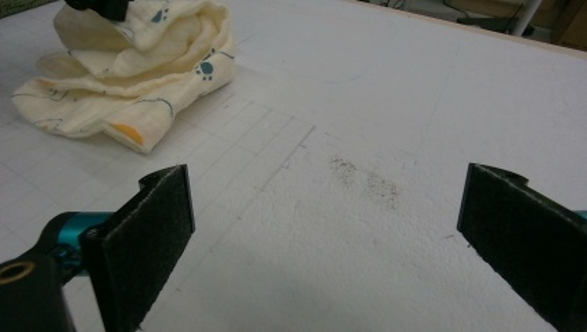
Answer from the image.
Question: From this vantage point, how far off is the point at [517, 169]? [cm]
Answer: 20.4

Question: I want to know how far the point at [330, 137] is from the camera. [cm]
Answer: 22.1

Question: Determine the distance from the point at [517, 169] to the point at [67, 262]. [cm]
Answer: 24.6

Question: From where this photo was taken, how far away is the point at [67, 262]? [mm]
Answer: 65

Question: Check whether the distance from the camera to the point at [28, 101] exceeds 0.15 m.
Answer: yep

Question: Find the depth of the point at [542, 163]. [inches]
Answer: 8.2

